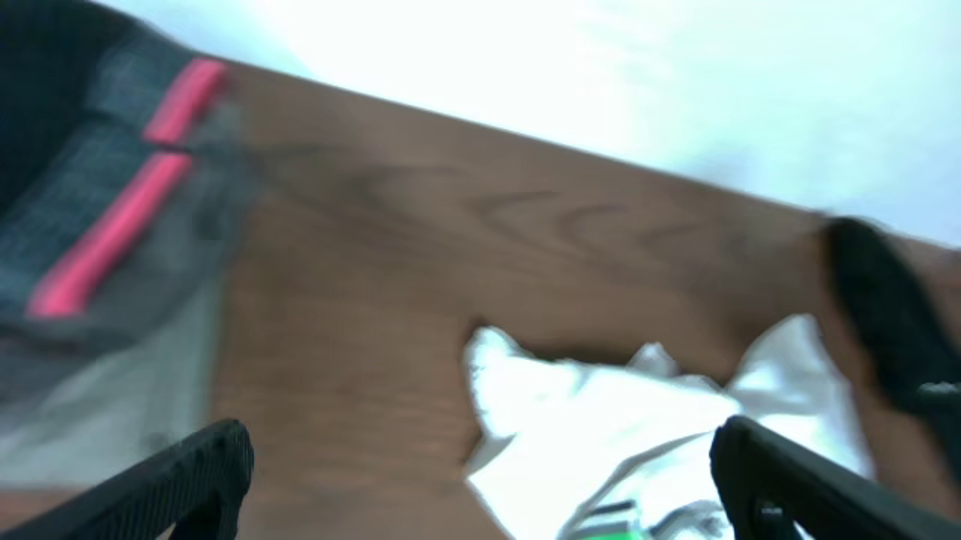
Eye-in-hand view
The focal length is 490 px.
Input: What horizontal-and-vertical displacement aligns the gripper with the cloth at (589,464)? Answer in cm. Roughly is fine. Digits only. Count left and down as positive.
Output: (-8, 20)
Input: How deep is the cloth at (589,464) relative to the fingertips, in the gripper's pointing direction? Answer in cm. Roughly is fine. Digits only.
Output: 18
